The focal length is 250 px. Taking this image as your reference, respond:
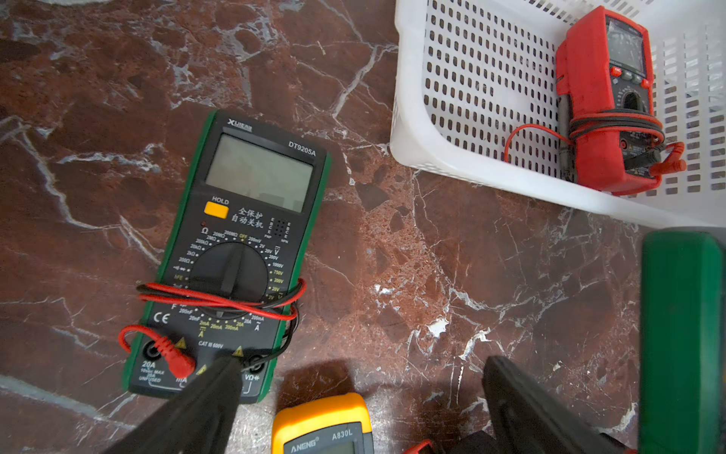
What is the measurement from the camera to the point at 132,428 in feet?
0.54

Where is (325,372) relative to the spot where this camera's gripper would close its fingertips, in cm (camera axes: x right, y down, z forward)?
(-2.8, 5.9, 10.9)

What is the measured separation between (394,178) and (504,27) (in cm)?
21.2

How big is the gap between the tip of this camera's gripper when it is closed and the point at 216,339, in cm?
10.5

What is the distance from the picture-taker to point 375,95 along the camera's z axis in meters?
0.23

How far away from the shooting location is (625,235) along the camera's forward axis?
33.0 centimetres

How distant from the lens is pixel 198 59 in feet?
0.63

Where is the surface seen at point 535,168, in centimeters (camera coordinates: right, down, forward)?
(19.5, -5.9, 28.4)

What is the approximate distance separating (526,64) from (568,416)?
0.34m

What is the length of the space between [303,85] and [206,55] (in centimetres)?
7.3

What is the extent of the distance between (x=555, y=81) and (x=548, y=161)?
0.09 m

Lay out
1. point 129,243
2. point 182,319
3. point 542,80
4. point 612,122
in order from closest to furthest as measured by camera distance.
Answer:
point 182,319 < point 129,243 < point 612,122 < point 542,80

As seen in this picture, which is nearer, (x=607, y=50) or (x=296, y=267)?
(x=296, y=267)

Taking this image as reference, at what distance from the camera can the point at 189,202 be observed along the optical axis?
0.514ft

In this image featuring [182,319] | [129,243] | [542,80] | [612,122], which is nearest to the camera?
[182,319]

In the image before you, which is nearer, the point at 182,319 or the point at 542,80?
the point at 182,319

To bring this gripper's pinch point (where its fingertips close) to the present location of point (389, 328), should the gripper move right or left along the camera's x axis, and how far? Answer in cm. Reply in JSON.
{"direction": "right", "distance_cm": 2.5}

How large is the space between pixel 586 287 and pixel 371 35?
35.4 cm

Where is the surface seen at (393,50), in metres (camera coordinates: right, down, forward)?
(0.031, -0.157, 0.243)

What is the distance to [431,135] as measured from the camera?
12.6 cm

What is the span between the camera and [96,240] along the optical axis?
166mm

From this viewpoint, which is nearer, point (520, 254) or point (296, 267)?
point (296, 267)

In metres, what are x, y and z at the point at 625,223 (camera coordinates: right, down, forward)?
(0.345, -0.003, 0.332)

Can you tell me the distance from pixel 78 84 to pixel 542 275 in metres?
0.43

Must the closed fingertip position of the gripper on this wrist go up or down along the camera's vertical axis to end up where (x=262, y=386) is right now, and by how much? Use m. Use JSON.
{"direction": "down", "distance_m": 0.043}

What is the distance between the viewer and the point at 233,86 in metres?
0.20

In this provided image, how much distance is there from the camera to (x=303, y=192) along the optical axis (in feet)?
0.60
